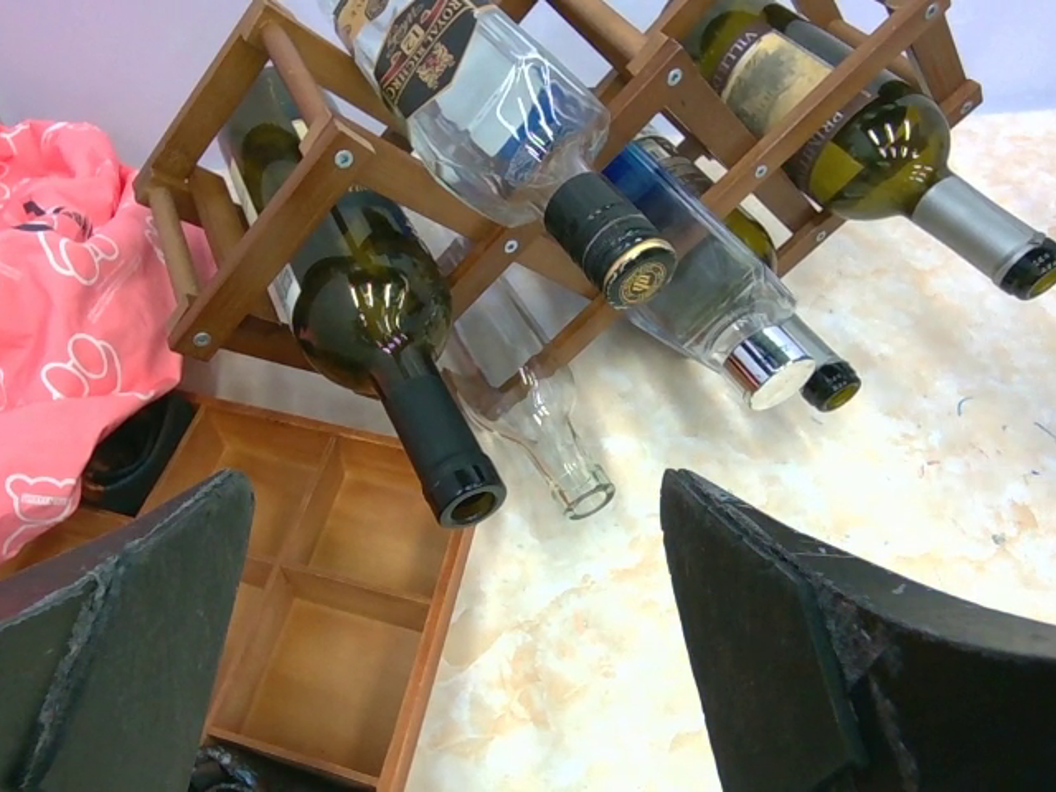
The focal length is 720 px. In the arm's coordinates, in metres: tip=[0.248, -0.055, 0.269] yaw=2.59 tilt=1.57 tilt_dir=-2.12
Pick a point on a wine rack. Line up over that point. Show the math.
Wine rack: at (654, 83)
Spot straight below the gripper: (466, 773)
Gap right in the image ≈ 0.086 m
Gap up in the image ≈ 0.228 m
Image right, in the arm's axes = (cos(yaw), sin(yaw)) = (cos(2.59), sin(2.59)) = (-0.852, 0.524)
Image up, in the arm's axes = (-sin(yaw), cos(yaw)) = (-0.524, -0.852)
Move = gap right × image right + gap up × image up = 0.086 × (-0.852, 0.524) + 0.228 × (-0.524, -0.852) = (-0.193, -0.149) m
Target = tip + move = (0.248, -0.055) + (-0.193, -0.149) = (0.055, -0.204) m
Length of the move = √((-0.193)² + (-0.149)²) = 0.244 m
Lined up before the move (within 0.02 m)? 0.244 ≥ 0.02, so no
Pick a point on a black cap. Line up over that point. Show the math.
Black cap: at (599, 226)
Spot straight below the gripper: (466, 773)
Gap right in the image ≈ 0.049 m
Gap up in the image ≈ 0.124 m
Image right, in the arm's axes = (cos(yaw), sin(yaw)) = (cos(2.59), sin(2.59)) = (-0.852, 0.524)
Image up, in the arm's axes = (-sin(yaw), cos(yaw)) = (-0.524, -0.852)
Move = gap right × image right + gap up × image up = 0.049 × (-0.852, 0.524) + 0.124 × (-0.524, -0.852) = (-0.107, -0.080) m
Target = tip + move = (0.248, -0.055) + (-0.107, -0.080) = (0.141, -0.135) m
Length of the move = √((-0.107)² + (-0.080)²) = 0.134 m
Lined up before the move (within 0.02 m)? 0.134 ≥ 0.02, so no
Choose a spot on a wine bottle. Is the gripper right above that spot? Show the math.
Wine bottle: at (872, 169)
Spot straight below the gripper: (466, 773)
Gap right in the image ≈ 0.221 m
Gap up in the image ≈ 0.257 m
Image right, in the arm's axes = (cos(yaw), sin(yaw)) = (cos(2.59), sin(2.59)) = (-0.852, 0.524)
Image up, in the arm's axes = (-sin(yaw), cos(yaw)) = (-0.524, -0.852)
Move = gap right × image right + gap up × image up = 0.221 × (-0.852, 0.524) + 0.257 × (-0.524, -0.852) = (-0.323, -0.103) m
Target = tip + move = (0.248, -0.055) + (-0.323, -0.103) = (-0.075, -0.158) m
Length of the move = √((-0.323)² + (-0.103)²) = 0.339 m
Lined up (within 0.02 m)? 0.339 ≥ 0.02, so no
